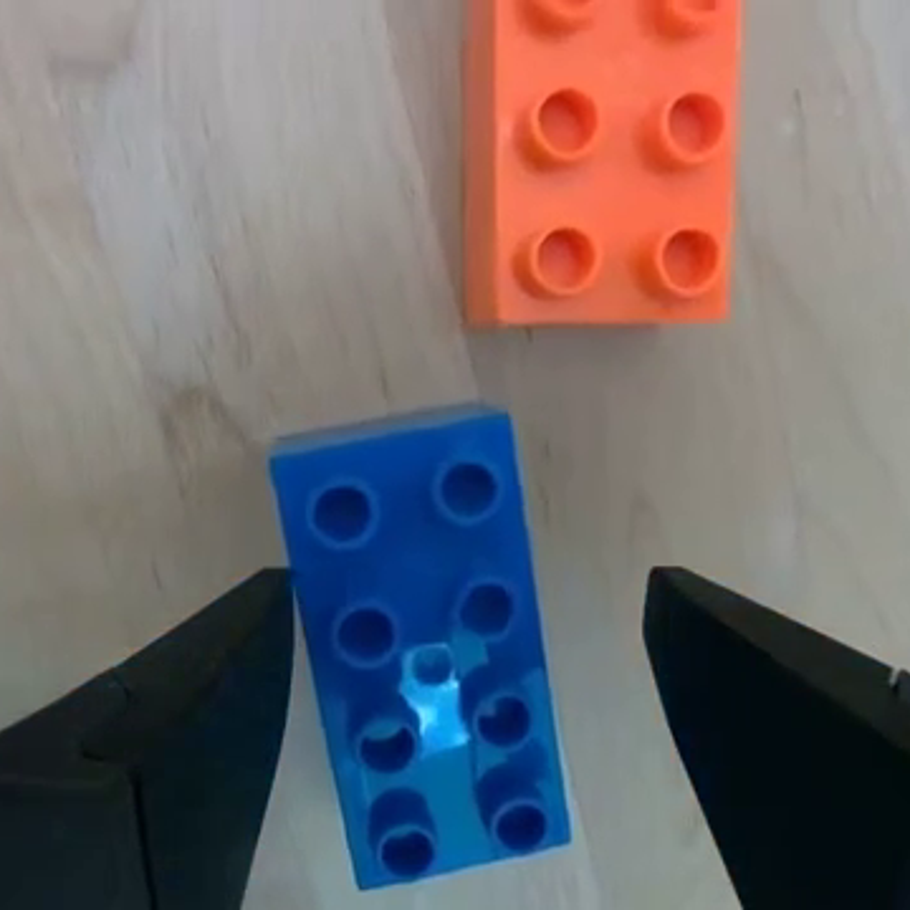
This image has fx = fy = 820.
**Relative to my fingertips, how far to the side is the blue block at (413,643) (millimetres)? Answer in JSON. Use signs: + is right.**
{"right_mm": -8}

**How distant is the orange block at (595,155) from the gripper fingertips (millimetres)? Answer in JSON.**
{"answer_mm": 58}

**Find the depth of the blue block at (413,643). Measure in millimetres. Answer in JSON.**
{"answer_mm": 104}

